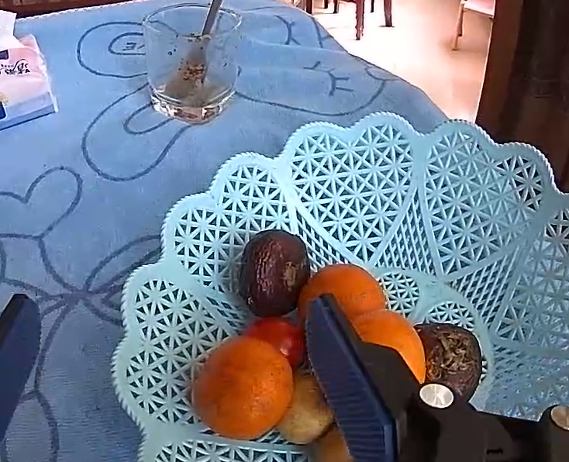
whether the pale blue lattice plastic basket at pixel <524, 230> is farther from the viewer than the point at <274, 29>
No.
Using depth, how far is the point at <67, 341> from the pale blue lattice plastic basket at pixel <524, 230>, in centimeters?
Around 23.0 centimeters.
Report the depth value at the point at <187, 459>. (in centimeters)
Around 15.5 centimeters.
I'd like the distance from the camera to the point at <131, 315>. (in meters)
Around 0.178 meters.
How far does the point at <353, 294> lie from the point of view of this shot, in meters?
Around 0.196 meters.
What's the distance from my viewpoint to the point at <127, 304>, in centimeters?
Around 17.9 centimeters.
